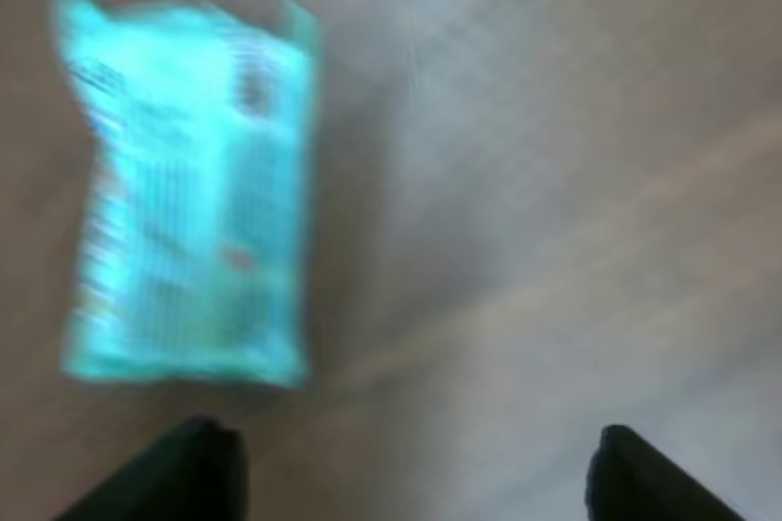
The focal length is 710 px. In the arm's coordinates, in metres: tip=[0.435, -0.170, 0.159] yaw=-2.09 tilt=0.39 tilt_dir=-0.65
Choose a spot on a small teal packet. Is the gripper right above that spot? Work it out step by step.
Small teal packet: pixel (192, 83)
Where the gripper would land: (384, 268)
Error right in the image: about -0.066 m
Error up in the image: about 0.066 m
Image right, in the arm's axes = (cos(yaw), sin(yaw)) = (cos(-2.09), sin(-2.09)) = (-0.496, -0.868)
Image up, in the arm's axes = (-sin(yaw), cos(yaw)) = (0.868, -0.496)
Move = error right * image right + error up * image up = -0.066 * (-0.496, -0.868) + 0.066 * (0.868, -0.496) = (0.090, 0.025) m
Target = tip + move = (0.435, -0.170) + (0.090, 0.025) = (0.525, -0.145) m
Length of the move = sqrt(0.090^2 + 0.025^2) = 0.093 m
Lined up (within 0.02 m)? 0.093 >= 0.02, so no
